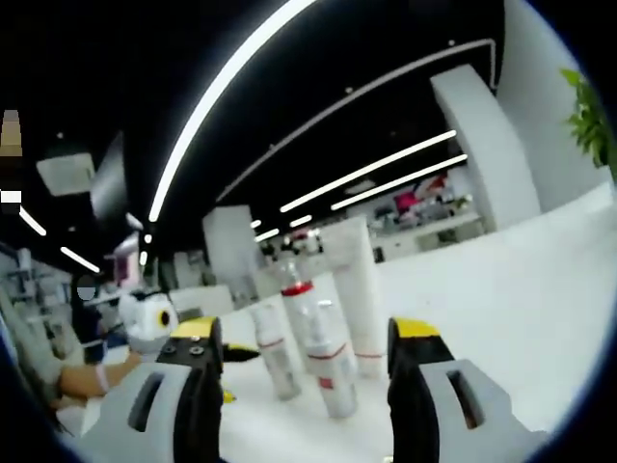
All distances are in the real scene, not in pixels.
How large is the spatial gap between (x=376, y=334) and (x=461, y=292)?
249 millimetres

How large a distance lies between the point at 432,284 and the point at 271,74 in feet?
8.405

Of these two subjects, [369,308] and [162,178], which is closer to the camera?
[369,308]

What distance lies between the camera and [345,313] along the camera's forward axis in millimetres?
213

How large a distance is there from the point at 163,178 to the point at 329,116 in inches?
109.31

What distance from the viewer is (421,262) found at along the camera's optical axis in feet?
2.181

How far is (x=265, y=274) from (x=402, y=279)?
133.07 inches

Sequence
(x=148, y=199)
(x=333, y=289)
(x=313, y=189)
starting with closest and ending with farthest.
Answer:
1. (x=333, y=289)
2. (x=148, y=199)
3. (x=313, y=189)

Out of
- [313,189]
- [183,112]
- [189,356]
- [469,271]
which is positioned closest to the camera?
[189,356]

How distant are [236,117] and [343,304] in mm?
2982

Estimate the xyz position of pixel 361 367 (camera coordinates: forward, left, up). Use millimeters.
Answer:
(198, -65, -160)

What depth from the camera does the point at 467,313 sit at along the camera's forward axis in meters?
0.223

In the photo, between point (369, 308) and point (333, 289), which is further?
point (333, 289)

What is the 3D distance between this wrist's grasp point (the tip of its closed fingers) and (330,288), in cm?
65.6

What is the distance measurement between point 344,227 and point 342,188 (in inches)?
192.57

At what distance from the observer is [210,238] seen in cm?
441.2

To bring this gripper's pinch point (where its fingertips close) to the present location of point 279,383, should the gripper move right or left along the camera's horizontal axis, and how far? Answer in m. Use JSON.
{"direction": "left", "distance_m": 0.041}

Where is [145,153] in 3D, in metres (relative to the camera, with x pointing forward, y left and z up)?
(2.173, 2.385, 1.160)

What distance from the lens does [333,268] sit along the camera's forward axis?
0.727 feet

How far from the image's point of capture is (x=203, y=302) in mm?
1885

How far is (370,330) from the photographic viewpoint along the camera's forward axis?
19.2 cm

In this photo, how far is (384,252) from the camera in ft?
7.490

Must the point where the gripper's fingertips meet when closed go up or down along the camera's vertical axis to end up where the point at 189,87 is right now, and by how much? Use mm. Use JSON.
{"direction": "up", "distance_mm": 1644}

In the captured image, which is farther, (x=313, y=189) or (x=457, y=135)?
(x=313, y=189)

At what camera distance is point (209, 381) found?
0.063 meters

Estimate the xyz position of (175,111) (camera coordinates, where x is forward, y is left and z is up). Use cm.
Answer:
(178.4, 157.2, 145.9)

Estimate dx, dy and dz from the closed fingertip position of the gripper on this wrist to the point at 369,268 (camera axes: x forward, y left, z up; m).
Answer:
(0.070, -0.053, 0.019)
